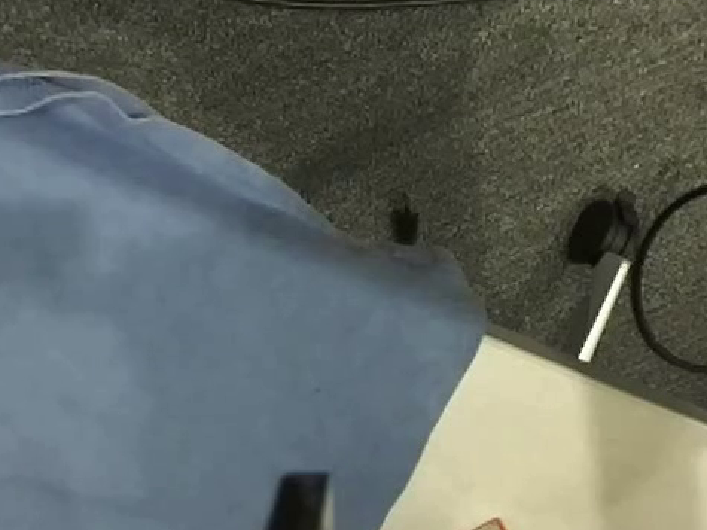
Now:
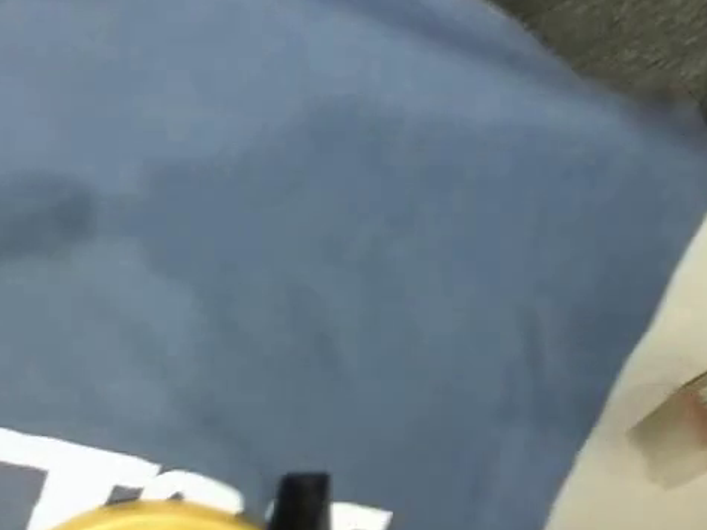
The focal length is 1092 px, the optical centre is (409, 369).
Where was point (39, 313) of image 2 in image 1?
out of view
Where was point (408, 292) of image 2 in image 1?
[152, 448]
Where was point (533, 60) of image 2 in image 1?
[287, 223]
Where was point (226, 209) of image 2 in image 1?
out of view
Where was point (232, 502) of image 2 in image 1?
out of view
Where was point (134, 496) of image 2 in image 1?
out of view
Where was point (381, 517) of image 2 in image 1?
out of view
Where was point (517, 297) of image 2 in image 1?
[268, 456]
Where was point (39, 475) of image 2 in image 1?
out of view
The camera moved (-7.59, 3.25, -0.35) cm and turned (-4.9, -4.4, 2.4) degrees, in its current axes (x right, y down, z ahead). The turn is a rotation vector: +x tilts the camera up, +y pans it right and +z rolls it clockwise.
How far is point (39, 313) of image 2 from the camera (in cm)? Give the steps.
Match in image 1: out of view, so can't triangulate
Depth ≈ 47.2 cm
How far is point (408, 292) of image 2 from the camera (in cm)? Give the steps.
Match in image 1: (152, 448)
Lens distortion: small
Corrected for the turn = (152, 448) rotated by (4.9, 4.4, -2.4) degrees = (241, 363)
Parallax in x = 241 − 408 = -167 px
Pixels from centre = 241 − 409 = -168 px
Depth = (focal length × move right − pixels from centre × move ahead) ÷ parallax = (1092 × (-7.59) − (-168) × (-0.35)) ÷ (-167) = (-8288.28 − 58.8) ÷ (-167) = -8347.08 ÷ (-167) = 50.0 cm
